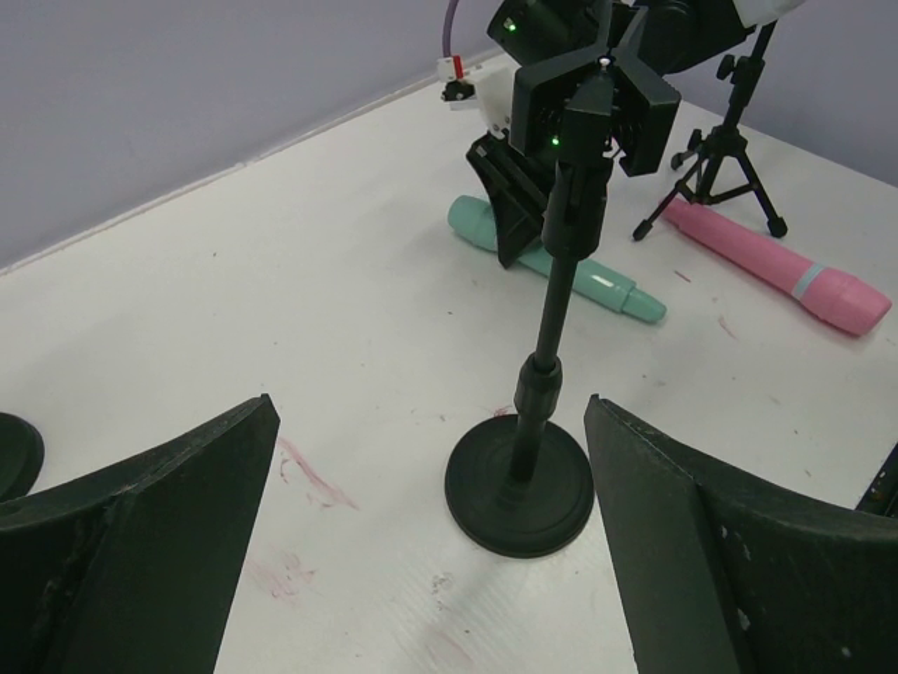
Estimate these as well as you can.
**Question:** Distance of the black round-base stand at pixel [20, 438] from the lens?
**Answer:** 427 mm

**Question:** Which way is the black round-base stand at pixel [20, 438] from the gripper, left or right?
**Answer:** left

